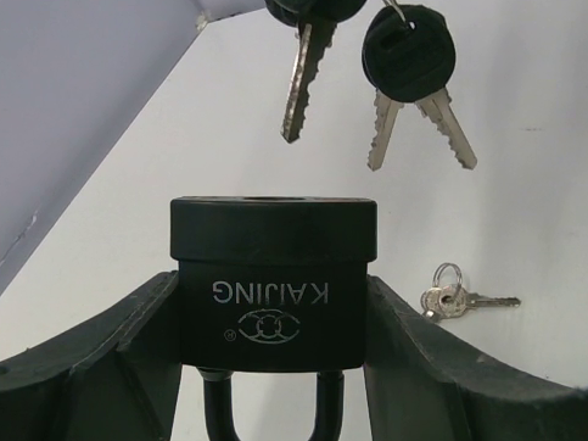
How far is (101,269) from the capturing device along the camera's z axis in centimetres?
44.8

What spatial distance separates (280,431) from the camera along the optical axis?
0.27 metres

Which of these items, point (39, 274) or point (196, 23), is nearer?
point (39, 274)

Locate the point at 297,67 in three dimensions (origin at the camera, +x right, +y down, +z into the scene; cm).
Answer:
(0.1, -4.3, 13.5)

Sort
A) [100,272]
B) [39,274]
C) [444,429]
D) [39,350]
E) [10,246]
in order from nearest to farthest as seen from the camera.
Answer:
[444,429] → [39,350] → [100,272] → [39,274] → [10,246]

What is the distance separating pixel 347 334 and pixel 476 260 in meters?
0.19

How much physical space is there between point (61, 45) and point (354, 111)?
405mm

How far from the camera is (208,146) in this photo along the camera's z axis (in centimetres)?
50.8

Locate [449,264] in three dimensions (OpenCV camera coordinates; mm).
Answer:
(95, 27, 291)

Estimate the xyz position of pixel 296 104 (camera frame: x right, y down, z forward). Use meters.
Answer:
(0.001, -0.033, 0.137)

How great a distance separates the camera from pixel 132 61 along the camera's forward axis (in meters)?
0.69

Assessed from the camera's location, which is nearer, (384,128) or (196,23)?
(384,128)

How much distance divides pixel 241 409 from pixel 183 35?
0.66 meters

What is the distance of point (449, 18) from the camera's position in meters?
0.47

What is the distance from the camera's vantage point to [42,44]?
0.58m

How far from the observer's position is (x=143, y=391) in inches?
3.94

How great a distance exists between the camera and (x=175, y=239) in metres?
0.13

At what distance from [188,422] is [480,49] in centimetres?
38.0

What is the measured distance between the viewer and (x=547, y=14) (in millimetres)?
411

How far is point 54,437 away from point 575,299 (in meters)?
0.26

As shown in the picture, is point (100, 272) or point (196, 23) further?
point (196, 23)

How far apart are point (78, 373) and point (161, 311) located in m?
0.04

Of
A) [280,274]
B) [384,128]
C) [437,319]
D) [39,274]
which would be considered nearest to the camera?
[280,274]
